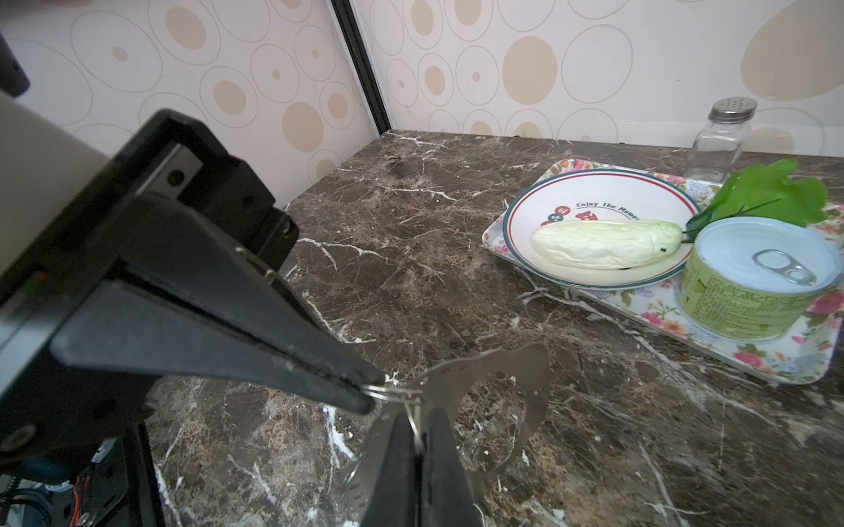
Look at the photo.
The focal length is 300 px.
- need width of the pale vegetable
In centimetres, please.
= 4.6
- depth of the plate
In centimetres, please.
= 39.1
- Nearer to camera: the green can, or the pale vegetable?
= green can
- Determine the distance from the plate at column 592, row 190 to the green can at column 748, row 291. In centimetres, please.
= 21.1
